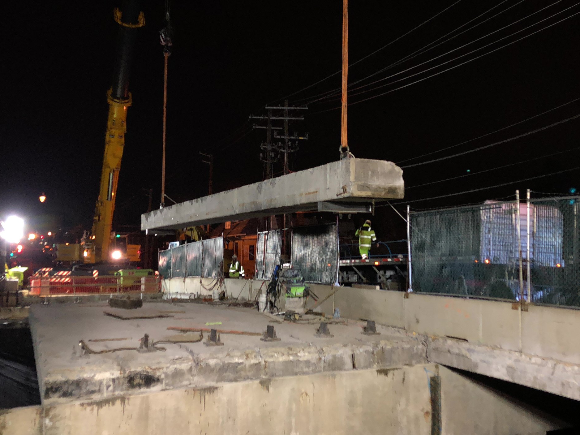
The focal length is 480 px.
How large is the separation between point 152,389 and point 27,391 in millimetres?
5781

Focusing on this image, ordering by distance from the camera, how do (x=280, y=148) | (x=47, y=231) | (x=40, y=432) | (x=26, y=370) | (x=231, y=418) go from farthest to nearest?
(x=47, y=231)
(x=280, y=148)
(x=26, y=370)
(x=231, y=418)
(x=40, y=432)

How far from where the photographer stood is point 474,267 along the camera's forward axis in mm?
8236

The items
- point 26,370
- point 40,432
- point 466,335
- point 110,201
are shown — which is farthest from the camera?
point 110,201

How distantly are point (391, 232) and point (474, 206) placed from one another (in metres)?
36.1

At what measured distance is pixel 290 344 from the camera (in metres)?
7.18

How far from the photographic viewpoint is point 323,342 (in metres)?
7.51

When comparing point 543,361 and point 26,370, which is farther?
point 26,370

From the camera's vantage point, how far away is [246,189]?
10336 mm

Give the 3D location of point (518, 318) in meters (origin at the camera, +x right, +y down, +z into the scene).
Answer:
(3.39, 1.51, 7.10)

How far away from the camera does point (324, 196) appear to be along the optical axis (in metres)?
7.88

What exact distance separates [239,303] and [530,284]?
8547 millimetres

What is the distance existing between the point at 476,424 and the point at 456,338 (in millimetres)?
1348

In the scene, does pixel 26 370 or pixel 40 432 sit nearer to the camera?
pixel 40 432

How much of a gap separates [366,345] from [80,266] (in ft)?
67.3

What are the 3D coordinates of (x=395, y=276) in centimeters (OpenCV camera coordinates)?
(324, 181, 1466)

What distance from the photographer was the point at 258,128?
2903 centimetres

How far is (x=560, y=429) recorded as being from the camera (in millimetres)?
8267

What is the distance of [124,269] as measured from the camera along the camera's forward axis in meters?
23.4

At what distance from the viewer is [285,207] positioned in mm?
9273

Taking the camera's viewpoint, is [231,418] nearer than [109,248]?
Yes

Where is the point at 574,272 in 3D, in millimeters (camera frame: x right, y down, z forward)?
(4124, 790, 6916)

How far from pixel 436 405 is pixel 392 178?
3.67m
